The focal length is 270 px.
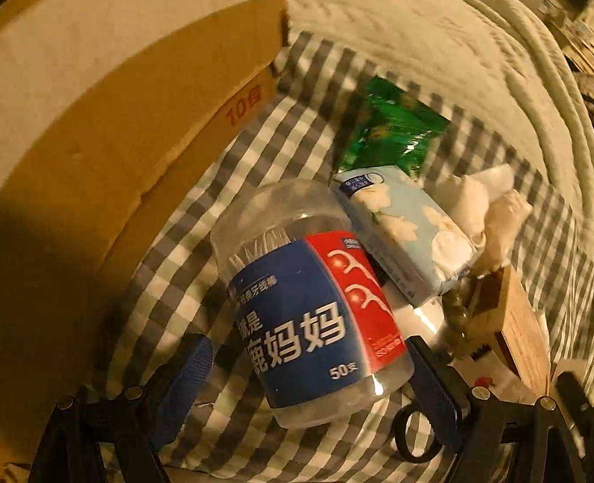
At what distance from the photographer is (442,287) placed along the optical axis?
0.102m

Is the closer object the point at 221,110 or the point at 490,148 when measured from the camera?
the point at 221,110

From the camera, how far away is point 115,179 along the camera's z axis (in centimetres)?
6.6

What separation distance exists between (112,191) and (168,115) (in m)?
0.030

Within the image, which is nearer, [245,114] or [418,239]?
[418,239]

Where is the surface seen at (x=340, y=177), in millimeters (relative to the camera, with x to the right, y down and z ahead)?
(21, -32, 131)

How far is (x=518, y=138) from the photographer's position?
0.514ft

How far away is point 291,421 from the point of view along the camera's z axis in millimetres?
77

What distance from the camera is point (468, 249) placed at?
0.110m

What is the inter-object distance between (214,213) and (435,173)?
152 millimetres

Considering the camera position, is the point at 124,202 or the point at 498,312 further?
the point at 498,312

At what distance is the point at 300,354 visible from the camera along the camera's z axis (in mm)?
78

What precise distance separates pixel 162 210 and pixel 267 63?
86mm

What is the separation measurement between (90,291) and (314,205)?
0.295ft

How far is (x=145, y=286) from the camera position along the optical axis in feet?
0.360

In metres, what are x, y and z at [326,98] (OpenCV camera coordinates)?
(0.020, -0.102, 0.171)

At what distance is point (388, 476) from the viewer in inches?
3.88

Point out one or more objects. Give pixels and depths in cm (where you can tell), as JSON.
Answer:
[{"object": "cardboard box", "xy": [98, 140], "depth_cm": 5.3}, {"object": "green packet", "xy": [395, 127], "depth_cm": 14.8}, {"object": "checked cloth", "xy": [247, 150], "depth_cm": 15.8}, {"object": "brown carton", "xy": [517, 323], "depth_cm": 10.1}, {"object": "clear plastic jar", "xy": [308, 307]}, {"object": "pale blue tissue pack", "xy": [408, 232], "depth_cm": 11.1}]
